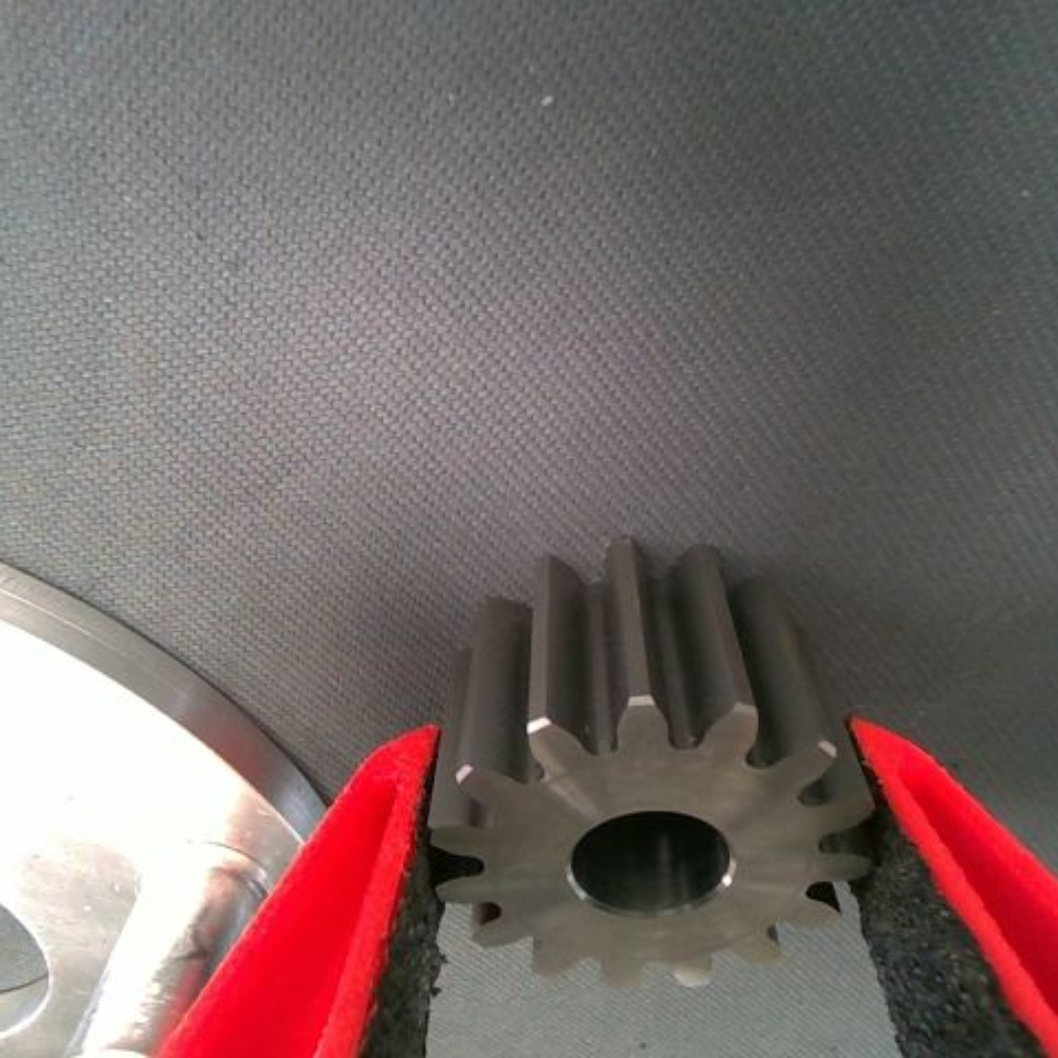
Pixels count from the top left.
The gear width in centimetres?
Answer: 4.0 cm.
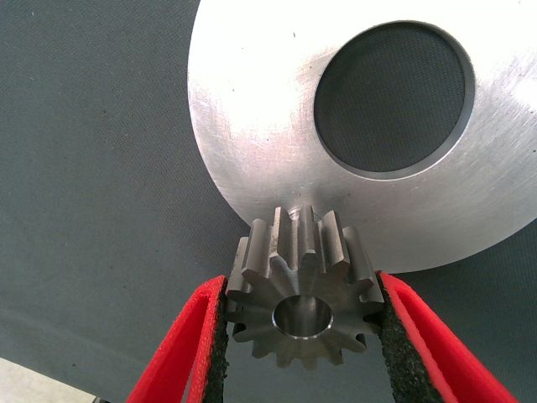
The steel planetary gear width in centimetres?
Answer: 3.8 cm.
